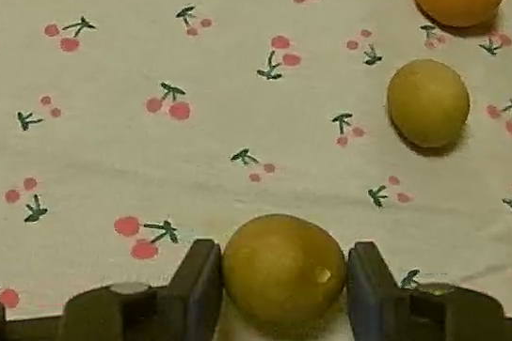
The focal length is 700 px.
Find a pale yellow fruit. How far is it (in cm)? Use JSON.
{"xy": [427, 100], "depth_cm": 21.1}
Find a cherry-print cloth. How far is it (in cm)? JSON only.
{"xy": [14, 2], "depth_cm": 22.9}
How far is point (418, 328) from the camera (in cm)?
10.8
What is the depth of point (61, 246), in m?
0.182
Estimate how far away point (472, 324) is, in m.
0.092
